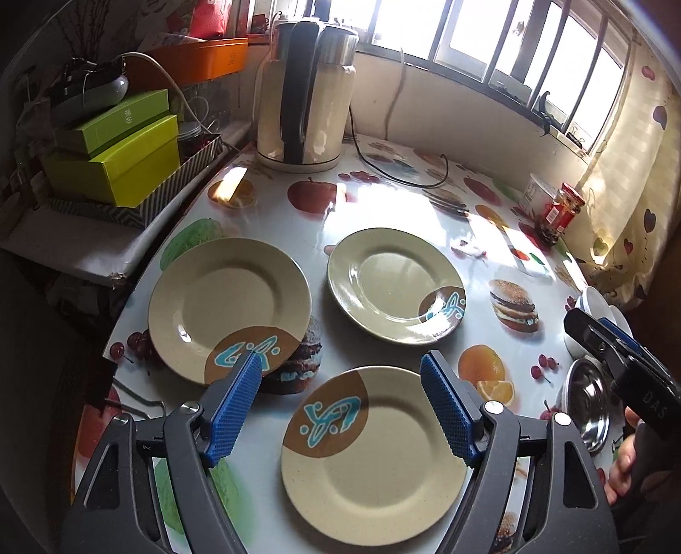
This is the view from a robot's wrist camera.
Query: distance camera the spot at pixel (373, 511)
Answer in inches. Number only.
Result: 5.4
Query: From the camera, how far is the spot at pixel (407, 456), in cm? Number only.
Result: 16.8
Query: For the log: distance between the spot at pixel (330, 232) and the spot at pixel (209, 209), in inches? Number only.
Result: 6.1
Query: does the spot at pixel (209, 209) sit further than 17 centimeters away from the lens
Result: Yes.
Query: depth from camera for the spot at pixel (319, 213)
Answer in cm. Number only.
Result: 31.8
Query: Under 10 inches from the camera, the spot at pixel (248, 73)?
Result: No.
